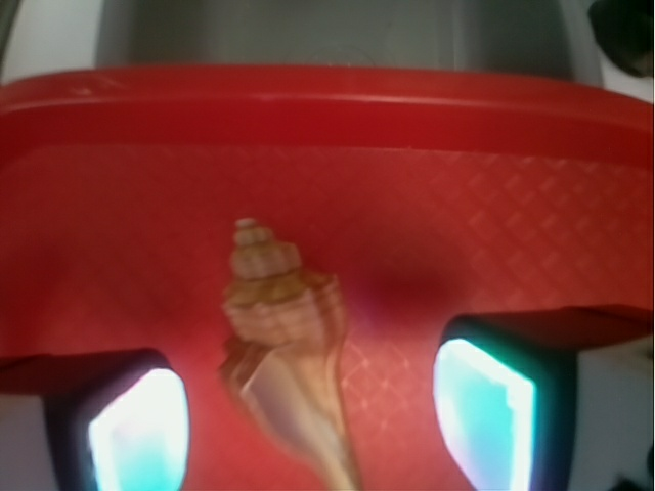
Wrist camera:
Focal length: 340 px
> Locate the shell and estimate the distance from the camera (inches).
(278, 352), 3 inches
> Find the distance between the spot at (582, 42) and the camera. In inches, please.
I'd estimate 4 inches.
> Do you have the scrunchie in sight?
No.
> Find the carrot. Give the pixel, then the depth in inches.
There isn't a carrot in this view.
